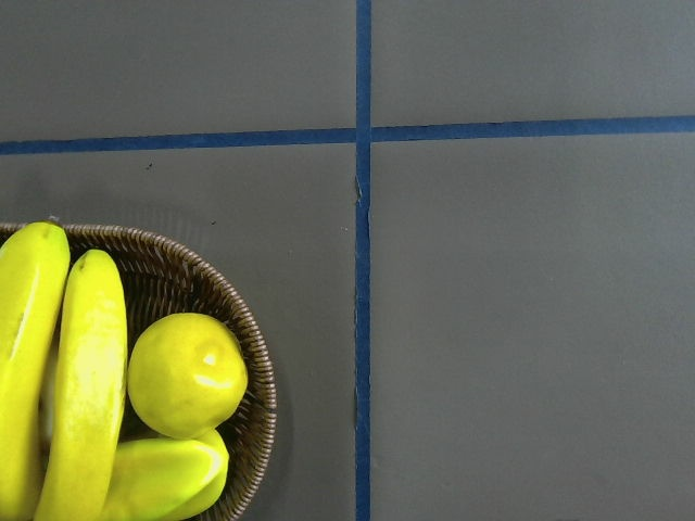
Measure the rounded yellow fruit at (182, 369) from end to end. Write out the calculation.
Physical size ≈ 7.4 cm
Edges: (158, 320), (212, 428)
Apparent size = √((212 − 158)² + (428 − 320)²) = 121 px
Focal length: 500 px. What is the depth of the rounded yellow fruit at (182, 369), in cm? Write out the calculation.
Depth = focal length × physical size / apparent size = 500 × 7.4 / 121 = 30.6 cm
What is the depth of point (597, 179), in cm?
32.6
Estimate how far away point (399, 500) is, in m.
0.35
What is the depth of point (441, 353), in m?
0.34
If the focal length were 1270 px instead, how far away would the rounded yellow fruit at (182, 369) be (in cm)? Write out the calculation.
Depth = focal length × physical size / apparent size = 1270 × 7.4 / 121 = 77.7 cm
